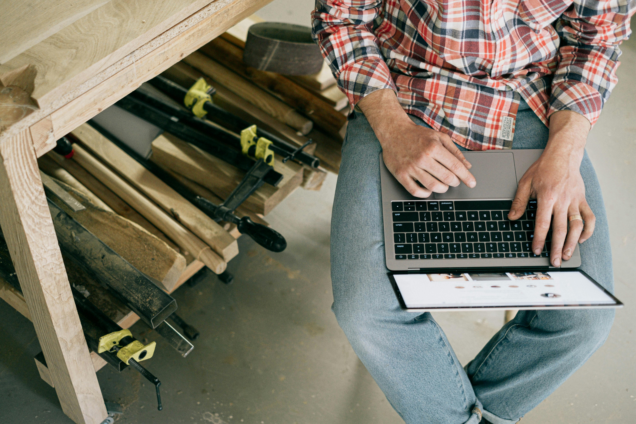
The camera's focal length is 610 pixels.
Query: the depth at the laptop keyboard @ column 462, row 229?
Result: 95.5cm
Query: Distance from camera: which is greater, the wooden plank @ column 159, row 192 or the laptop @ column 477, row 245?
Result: the wooden plank
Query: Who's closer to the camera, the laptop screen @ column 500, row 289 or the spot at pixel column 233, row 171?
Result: the laptop screen @ column 500, row 289
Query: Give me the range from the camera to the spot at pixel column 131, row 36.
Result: 80.4cm
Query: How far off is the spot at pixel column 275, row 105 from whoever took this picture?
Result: 144.2cm
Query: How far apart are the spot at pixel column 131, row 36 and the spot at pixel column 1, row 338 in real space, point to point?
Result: 82.0cm
